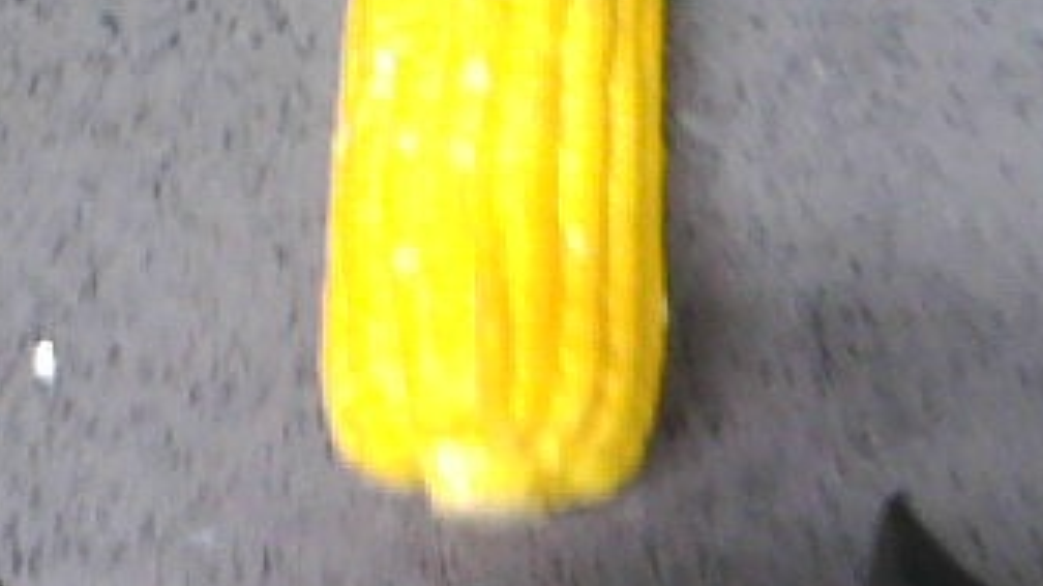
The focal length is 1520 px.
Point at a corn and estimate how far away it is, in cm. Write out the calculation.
Location: (498, 85)
Edges: (346, 34), (665, 34)
Size in the image = 665 - 346 = 319 px
Actual size ≈ 5.0 cm
Depth = focal length * actual size / size in the image = 1520 * 5.0 / 319 = 23.8 cm
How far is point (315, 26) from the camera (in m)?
0.277
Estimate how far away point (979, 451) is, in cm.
24.8
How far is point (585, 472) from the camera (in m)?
0.214
